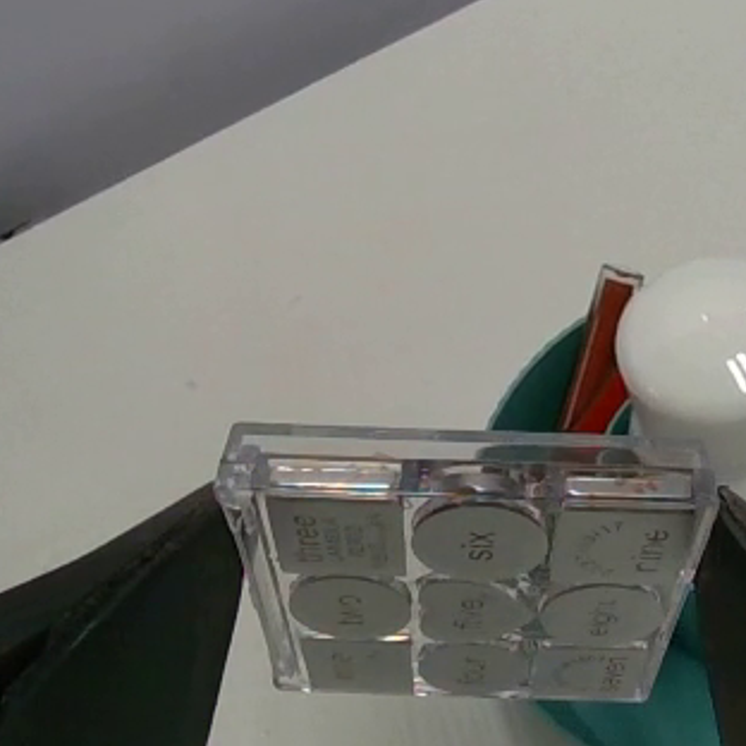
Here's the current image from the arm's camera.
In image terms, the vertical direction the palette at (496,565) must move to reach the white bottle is up.
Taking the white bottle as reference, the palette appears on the left side in the photo.
